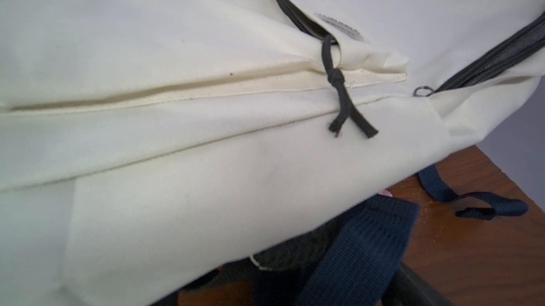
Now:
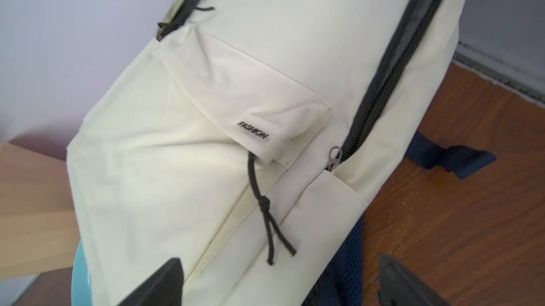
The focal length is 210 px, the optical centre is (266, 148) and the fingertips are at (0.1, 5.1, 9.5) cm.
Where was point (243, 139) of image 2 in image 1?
[328, 26]
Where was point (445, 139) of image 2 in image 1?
[460, 189]
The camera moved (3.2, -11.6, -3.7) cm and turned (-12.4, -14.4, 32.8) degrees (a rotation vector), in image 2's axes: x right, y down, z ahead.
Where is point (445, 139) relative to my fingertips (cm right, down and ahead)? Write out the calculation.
Same point in image 1: (460, 189)
Lens distortion: small
Corrected for the turn = (460, 189) rotated by (12.4, 14.4, -32.8) degrees = (575, -25)
Disparity in y = -25 − 139 = -164 px
Pixels from centre = -25 − 148 = -173 px
Depth = (focal length × move down − pixels from centre × move ahead) ÷ disparity = (210 × (-11.6) − (-173) × (-3.7)) ÷ (-164) = (-2436 − 640.1) ÷ (-164) = -3076.1 ÷ (-164) = 18.8 cm
Right of the camera = (x − centre x) × depth ÷ focal length = (445 − 266) × 18.8 ÷ 210 = 16.0 cm
Down from the camera = (y − centre y) × depth ÷ focal length = (139 − 148) × 18.8 ÷ 210 = -0.8 cm
Offset = (right, down, depth) − fingertips = (16.0, -0.8, 18.8) − (0.1, 5.1, 9.5) = (15.9, -5.9, 9.3) cm
Between the fingers? no
